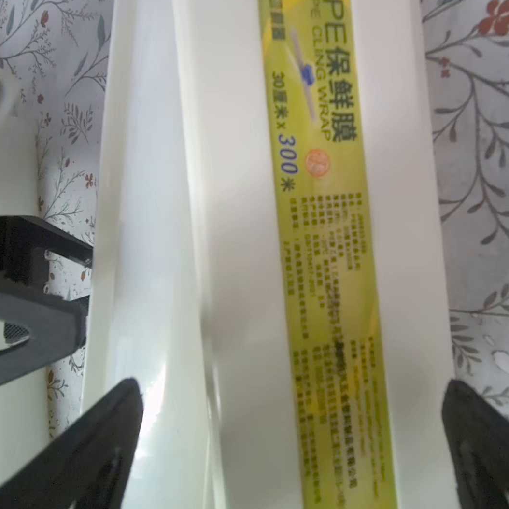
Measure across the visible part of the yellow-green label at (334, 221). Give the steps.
Actual span ≈ 3.1 cm
Opposite edges: (278, 226), (370, 218)
Span in pixels = √((370 − 278)² + (226 − 218)²) = 92 px
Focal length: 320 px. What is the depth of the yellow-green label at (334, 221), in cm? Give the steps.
Distance = focal length × actual span ÷ span in pixels = 320 × 3.1 ÷ 92 = 10.8 cm
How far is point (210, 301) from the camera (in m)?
0.093
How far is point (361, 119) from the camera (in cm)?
11.0
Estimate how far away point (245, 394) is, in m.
0.094
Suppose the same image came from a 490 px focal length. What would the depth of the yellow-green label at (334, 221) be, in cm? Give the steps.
Distance = focal length × actual span ÷ span in pixels = 490 × 3.1 ÷ 92 = 16.5 cm
